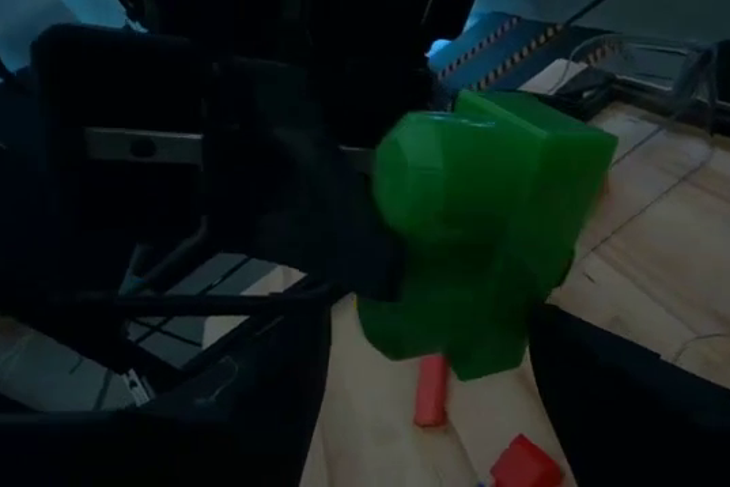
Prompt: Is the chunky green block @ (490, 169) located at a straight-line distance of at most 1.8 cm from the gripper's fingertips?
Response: No.

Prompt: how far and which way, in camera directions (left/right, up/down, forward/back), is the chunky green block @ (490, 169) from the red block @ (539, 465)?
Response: Left 8.7 cm, up 17.1 cm and back 22.7 cm.

